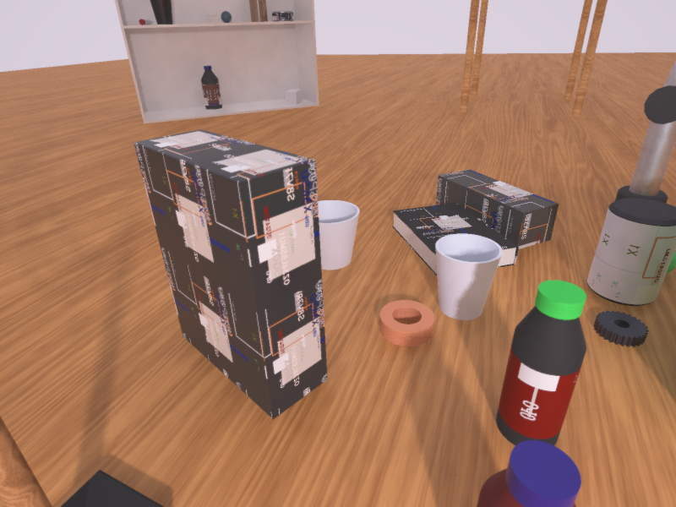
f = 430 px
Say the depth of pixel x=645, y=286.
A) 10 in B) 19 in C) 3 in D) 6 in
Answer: B
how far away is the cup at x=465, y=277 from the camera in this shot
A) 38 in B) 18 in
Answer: B
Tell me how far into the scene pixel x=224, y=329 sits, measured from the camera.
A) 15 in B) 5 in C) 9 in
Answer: A
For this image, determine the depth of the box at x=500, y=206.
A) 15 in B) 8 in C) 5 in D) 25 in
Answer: D
